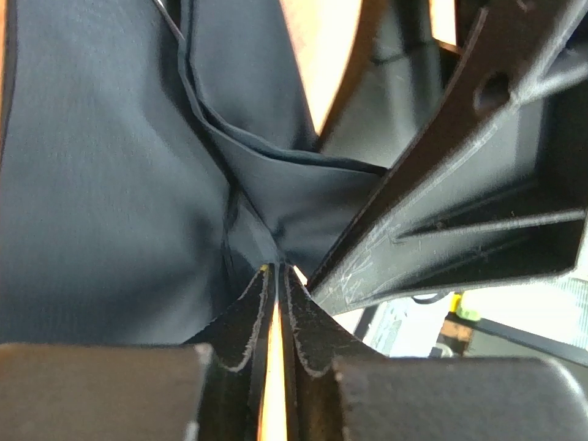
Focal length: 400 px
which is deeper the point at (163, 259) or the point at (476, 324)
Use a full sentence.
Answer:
Between the point at (476, 324) and the point at (163, 259), the one that lies farther from the camera is the point at (476, 324).
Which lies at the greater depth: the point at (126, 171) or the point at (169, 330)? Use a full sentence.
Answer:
Comparing the point at (126, 171) with the point at (169, 330), the object at greater depth is the point at (169, 330).
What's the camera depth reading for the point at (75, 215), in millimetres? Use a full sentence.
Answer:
The distance between the camera and the point at (75, 215) comes out to 93mm.
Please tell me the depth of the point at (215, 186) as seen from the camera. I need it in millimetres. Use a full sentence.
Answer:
Along the camera's viewing axis, the point at (215, 186) is 133mm out.
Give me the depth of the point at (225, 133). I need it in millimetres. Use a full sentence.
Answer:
The point at (225, 133) sits 123mm from the camera.
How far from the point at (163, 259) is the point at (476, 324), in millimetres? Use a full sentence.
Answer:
The point at (163, 259) lies at a distance from the point at (476, 324) of about 4622mm.
